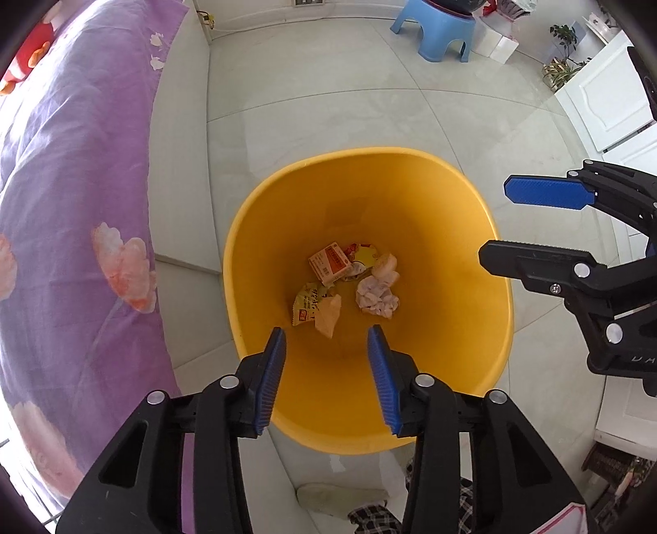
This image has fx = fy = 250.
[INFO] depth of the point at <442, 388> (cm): 7
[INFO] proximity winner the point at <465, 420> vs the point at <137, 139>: point at <465, 420>
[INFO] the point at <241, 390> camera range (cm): 7
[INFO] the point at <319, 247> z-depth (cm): 37
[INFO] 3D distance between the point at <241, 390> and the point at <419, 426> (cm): 6
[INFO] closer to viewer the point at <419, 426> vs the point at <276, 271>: point at <419, 426>
